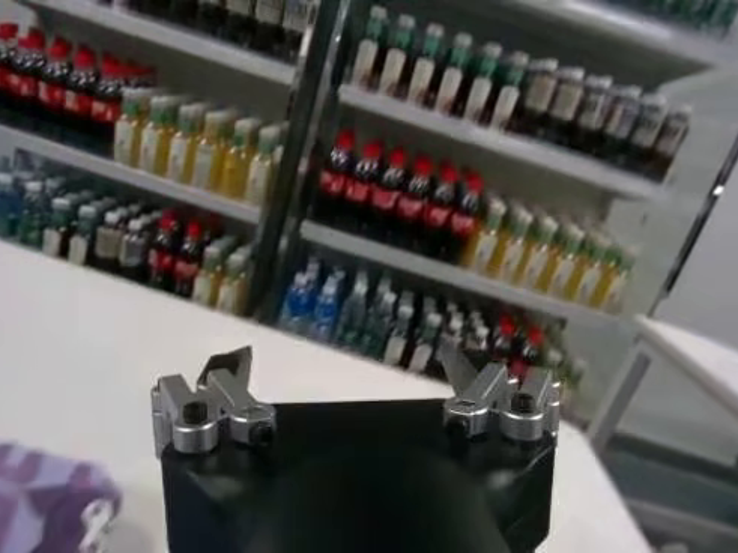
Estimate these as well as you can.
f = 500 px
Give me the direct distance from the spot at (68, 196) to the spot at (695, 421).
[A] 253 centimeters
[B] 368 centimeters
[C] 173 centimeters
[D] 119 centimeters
A
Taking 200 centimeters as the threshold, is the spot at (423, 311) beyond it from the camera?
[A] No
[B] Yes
A
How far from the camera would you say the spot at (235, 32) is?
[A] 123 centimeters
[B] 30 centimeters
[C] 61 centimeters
A
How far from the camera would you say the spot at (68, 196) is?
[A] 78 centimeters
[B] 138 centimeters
B
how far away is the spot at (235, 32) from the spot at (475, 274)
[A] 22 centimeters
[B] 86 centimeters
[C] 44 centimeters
B
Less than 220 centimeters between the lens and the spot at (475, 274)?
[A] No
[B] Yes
B
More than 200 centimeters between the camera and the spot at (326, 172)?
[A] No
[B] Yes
A
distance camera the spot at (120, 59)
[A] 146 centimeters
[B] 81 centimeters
A
